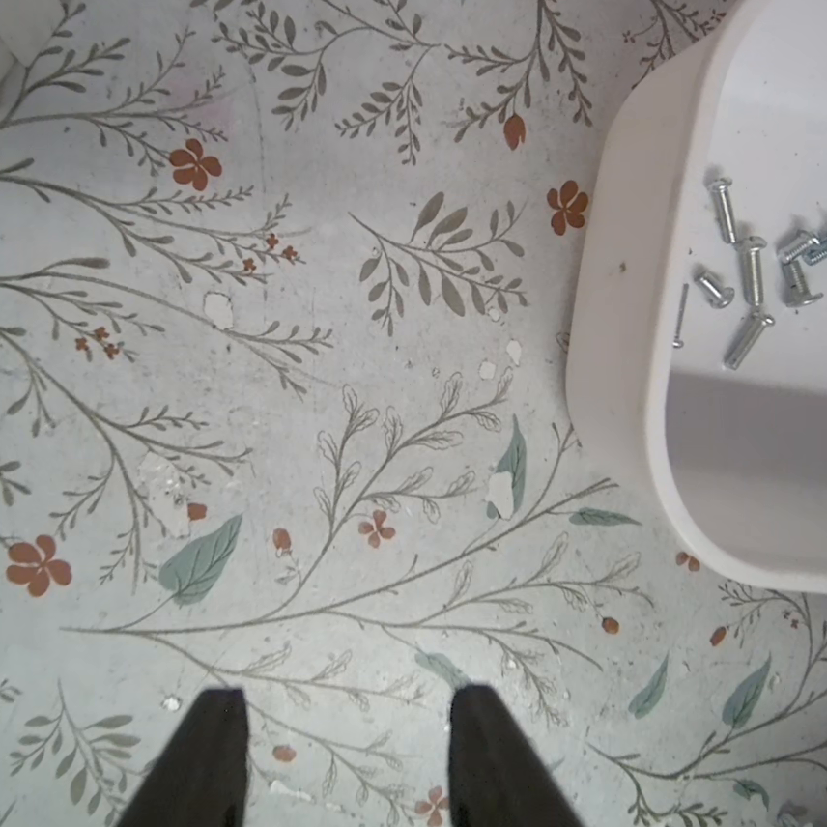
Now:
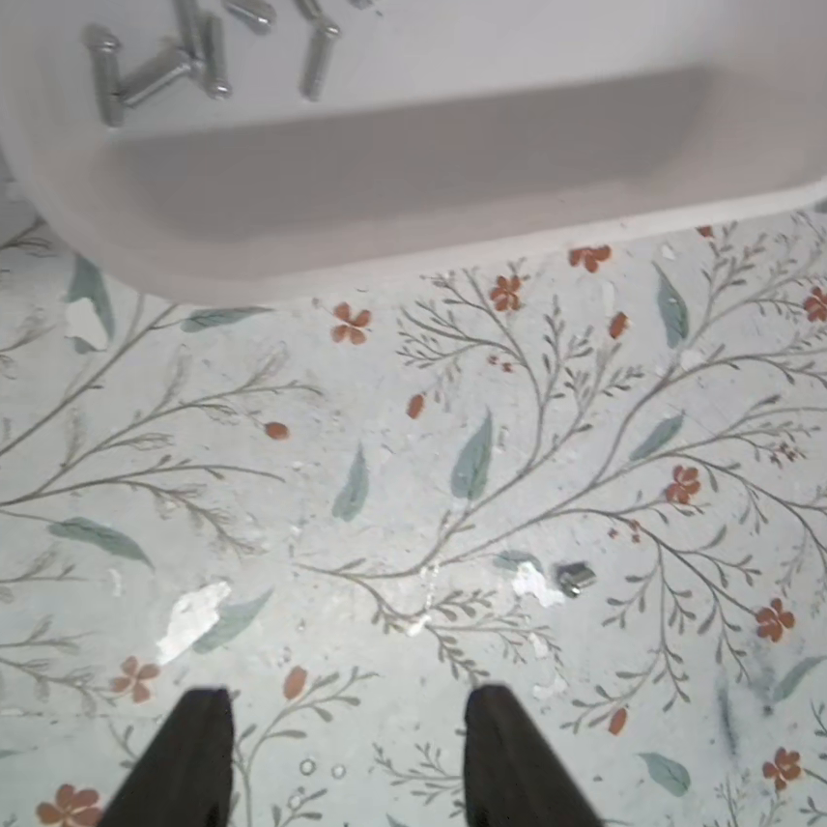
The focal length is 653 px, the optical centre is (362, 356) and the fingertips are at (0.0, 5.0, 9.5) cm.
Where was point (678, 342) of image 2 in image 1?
out of view
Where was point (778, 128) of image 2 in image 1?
out of view
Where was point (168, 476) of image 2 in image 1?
[518, 639]
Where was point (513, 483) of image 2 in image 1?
[769, 723]
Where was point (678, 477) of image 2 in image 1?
out of view
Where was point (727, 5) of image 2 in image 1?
out of view
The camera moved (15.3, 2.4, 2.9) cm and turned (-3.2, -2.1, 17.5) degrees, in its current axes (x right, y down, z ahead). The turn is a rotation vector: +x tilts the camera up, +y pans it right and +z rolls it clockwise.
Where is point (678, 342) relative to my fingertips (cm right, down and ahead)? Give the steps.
Same point in image 1: out of view, so can't triangulate
Estimated depth: about 24.3 cm
Right of the camera = (x - centre x) * depth / focal length = (678 - 362) * 24.3 / 653 = 11.8 cm
Down from the camera = (y - centre y) * depth / focal length = (342 - 356) * 24.3 / 653 = -0.5 cm
Offset = (right, down, depth) - fingertips = (11.8, -0.5, 24.3) - (0.0, 5.0, 9.5) = (11.8, -5.5, 14.8) cm
Between the fingers? no
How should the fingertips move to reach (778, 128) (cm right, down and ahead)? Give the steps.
Same point in image 1: out of view, so can't triangulate
Estimated depth: about 22.3 cm
Right of the camera: about 14.3 cm
Down from the camera: about -7.3 cm
Offset = (right, down, depth) - fingertips = (14.3, -7.3, 22.3) - (0.0, 5.0, 9.5) = (14.3, -12.3, 12.8) cm
Between the fingers? no
